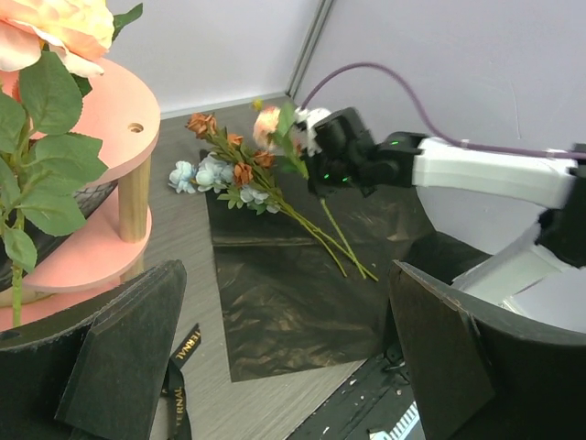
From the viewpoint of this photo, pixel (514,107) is 73 cm away.
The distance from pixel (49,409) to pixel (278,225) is 71 cm.
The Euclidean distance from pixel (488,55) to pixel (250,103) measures 59 cm.
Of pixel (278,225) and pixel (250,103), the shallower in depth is pixel (278,225).
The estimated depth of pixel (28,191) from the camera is 21 cm.
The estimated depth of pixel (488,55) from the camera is 73 cm.
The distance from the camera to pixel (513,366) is 7 cm.
